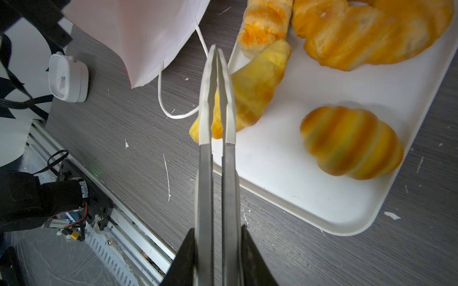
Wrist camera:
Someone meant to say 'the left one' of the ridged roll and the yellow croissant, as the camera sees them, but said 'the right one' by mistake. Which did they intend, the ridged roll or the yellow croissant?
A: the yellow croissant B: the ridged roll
A

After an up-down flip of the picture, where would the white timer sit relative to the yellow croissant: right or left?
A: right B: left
B

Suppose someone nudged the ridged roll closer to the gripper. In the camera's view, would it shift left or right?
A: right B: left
B

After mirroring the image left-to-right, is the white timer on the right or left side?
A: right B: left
A

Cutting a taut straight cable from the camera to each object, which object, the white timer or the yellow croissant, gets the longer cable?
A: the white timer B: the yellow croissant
A

